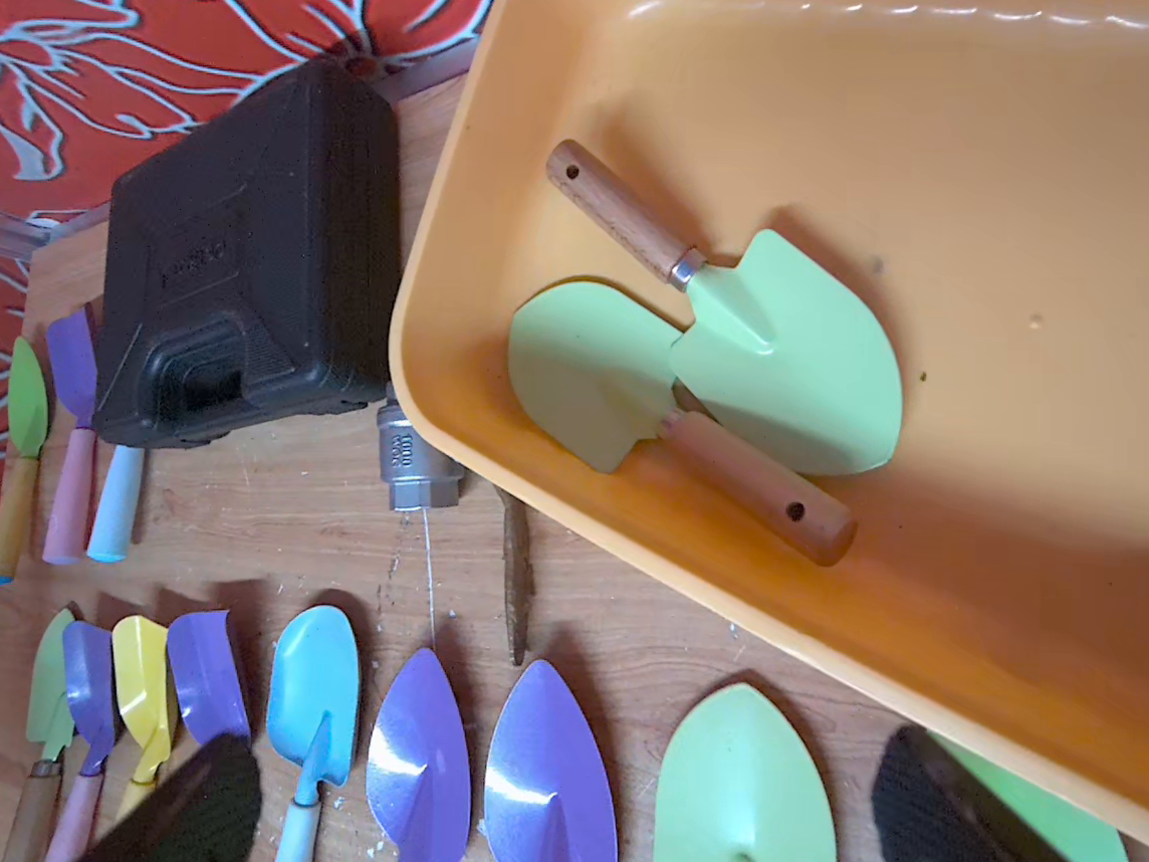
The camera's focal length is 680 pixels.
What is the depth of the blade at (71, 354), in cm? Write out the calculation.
Physical size ≈ 9.3 cm
Edges: (67, 315), (80, 426)
Apparent size = √((80 - 67)² + (426 - 315)²) = 112 px
Depth = focal length × physical size / apparent size = 680 × 9.3 / 112 = 56.5 cm
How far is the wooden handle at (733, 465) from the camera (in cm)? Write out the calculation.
Physical size ≈ 8.8 cm
Edges: (666, 417), (848, 547)
Apparent size = √((848 - 666)² + (547 - 417)²) = 224 px
Depth = focal length × physical size / apparent size = 680 × 8.8 / 224 = 26.7 cm
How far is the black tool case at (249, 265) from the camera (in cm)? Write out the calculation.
Physical size ≈ 19.0 cm
Edges: (245, 425), (255, 92)
Apparent size = √((255 - 245)² + (425 - 92)²) = 333 px
Depth = focal length × physical size / apparent size = 680 × 19.0 / 333 = 38.8 cm
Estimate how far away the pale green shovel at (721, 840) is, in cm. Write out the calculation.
Physical size ≈ 7.3 cm
Edges: (654, 840), (835, 840)
Apparent size = 835 - 654 = 181 px
Depth = focal length × physical size / apparent size = 680 × 7.3 / 181 = 27.4 cm
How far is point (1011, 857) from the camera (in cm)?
7.0
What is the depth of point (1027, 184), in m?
0.25
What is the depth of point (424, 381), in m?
0.32
